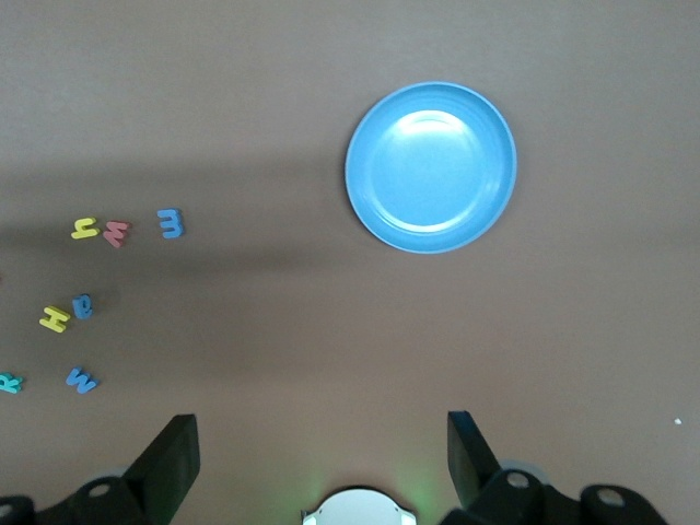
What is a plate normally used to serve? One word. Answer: Food
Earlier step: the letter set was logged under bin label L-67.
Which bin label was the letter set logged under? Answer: The letter set was logged under bin label L-67.
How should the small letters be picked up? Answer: Gently pinch them by their sides.
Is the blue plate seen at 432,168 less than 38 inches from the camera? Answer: yes
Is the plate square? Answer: No, it's round.
